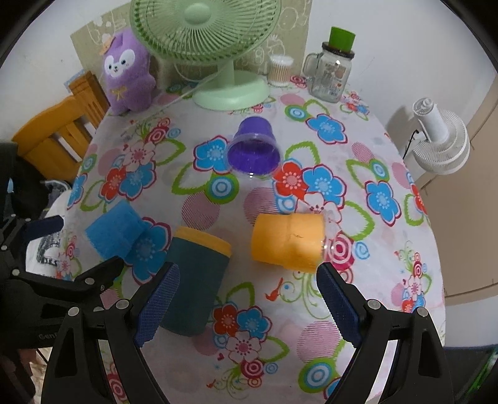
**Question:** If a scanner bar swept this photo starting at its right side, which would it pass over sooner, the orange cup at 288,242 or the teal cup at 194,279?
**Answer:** the orange cup

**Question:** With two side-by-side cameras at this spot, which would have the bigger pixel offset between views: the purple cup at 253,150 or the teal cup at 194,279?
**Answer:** the teal cup

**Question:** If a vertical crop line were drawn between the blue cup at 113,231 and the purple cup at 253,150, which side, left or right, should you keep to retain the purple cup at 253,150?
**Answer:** right

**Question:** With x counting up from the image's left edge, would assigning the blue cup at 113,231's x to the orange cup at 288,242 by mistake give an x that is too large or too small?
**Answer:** too small

